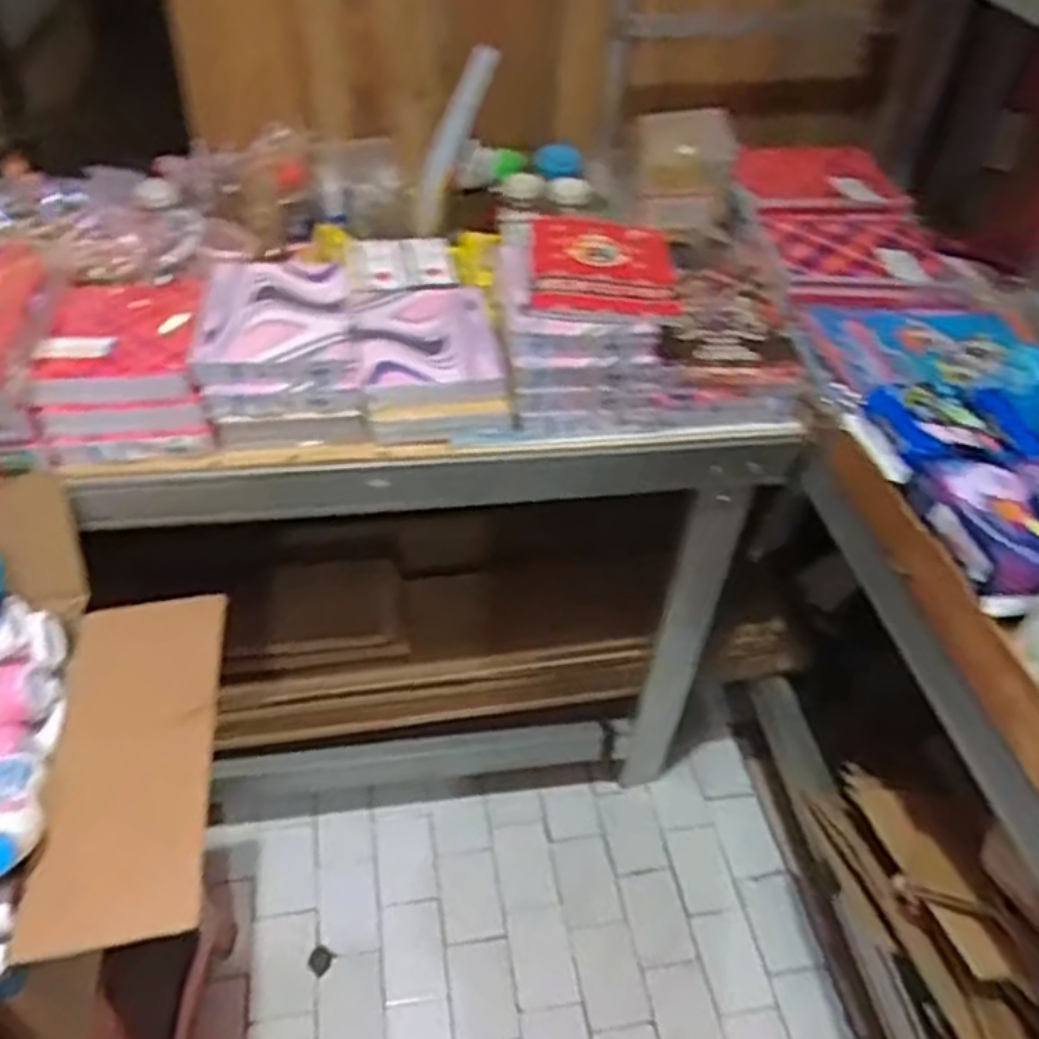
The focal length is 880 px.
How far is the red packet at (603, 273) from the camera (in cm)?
107.6
